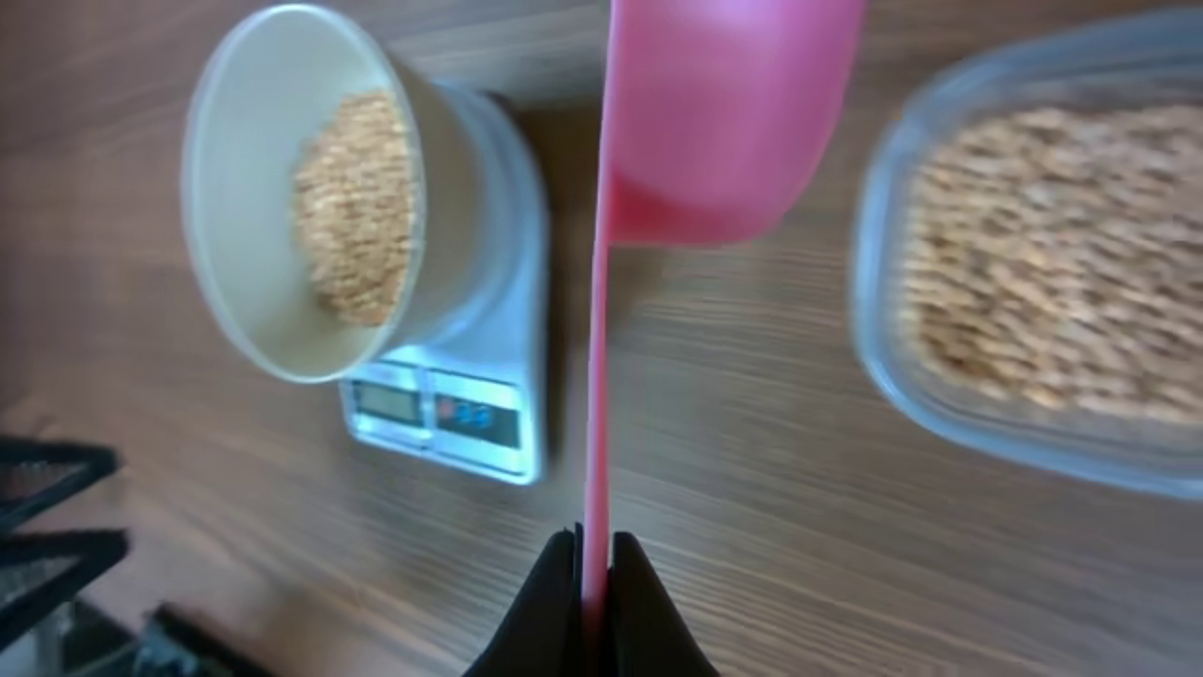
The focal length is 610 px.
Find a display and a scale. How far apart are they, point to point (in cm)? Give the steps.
Display: at (386, 403), depth ~ 38.2 cm
Scale: at (444, 401), depth ~ 35.6 cm
Difference in the image plane ~ 4.4 cm
Depth difference = 38.2 - 35.6 = 2.6 cm
Total distance = sqrt(difference in the image plane**2 + depth difference**2) = sqrt(4.4**2 + 2.6**2) = 5.1 cm
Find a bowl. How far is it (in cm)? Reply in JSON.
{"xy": [1117, 64], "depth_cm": 15.6}
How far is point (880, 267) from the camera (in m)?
0.186
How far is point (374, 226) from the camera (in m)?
0.313
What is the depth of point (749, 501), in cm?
29.2
